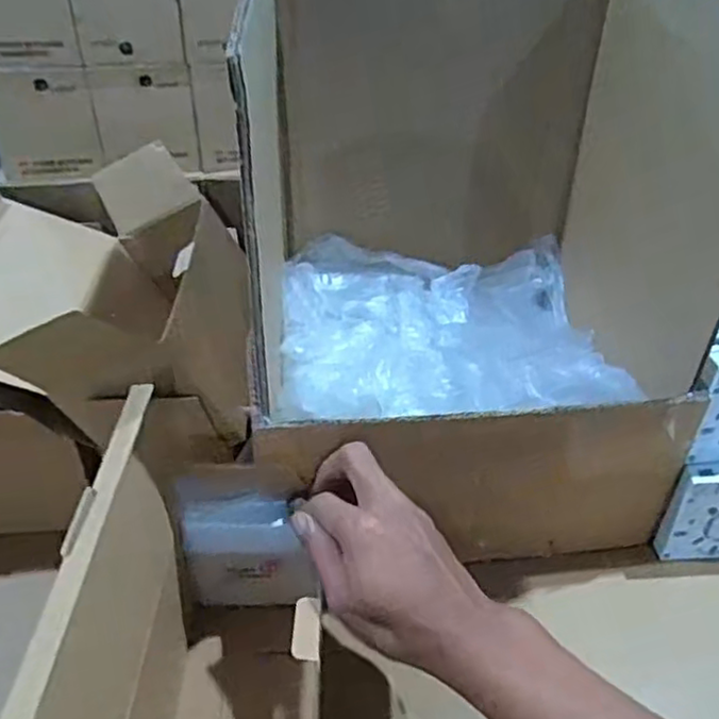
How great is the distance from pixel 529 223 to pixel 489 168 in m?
0.07

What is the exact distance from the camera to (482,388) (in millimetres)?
562

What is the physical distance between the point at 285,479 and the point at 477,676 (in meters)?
0.18

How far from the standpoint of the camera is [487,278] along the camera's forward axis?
0.70 m

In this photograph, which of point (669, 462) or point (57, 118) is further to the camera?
point (57, 118)

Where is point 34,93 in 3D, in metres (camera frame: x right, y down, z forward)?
(-0.992, -0.808, 2.390)

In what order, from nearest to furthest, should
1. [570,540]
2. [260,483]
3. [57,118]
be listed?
[260,483] < [570,540] < [57,118]

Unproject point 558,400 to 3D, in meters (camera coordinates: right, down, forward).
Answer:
(0.155, 0.032, 0.548)

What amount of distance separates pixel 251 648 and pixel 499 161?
1.554ft

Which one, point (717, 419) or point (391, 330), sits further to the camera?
point (391, 330)

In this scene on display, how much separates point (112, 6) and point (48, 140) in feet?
1.48

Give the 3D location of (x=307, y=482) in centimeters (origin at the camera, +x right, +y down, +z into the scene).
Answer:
(-3.3, 7.9, 46.0)

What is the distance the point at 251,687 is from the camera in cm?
45.2

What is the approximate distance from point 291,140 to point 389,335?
0.18 m

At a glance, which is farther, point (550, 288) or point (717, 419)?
point (550, 288)

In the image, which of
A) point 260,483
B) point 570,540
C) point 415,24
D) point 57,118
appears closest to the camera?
point 260,483

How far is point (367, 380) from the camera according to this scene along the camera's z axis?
0.56m

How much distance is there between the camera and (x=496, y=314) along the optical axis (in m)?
0.65

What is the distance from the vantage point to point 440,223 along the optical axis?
719mm

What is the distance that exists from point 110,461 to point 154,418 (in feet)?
0.38

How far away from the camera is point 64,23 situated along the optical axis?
91.89 inches

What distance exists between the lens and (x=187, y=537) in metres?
0.46

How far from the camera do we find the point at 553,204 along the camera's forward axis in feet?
2.30
